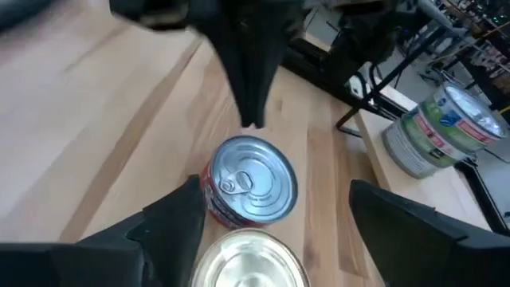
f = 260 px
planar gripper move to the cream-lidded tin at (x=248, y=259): 2 cm to the left, then 8 cm down.
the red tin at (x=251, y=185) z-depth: 22 cm.
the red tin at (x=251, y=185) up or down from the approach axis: Down.
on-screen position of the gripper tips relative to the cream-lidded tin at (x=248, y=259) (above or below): Above.
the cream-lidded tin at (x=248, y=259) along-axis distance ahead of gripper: 4 cm.
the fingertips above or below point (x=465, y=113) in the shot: Below.
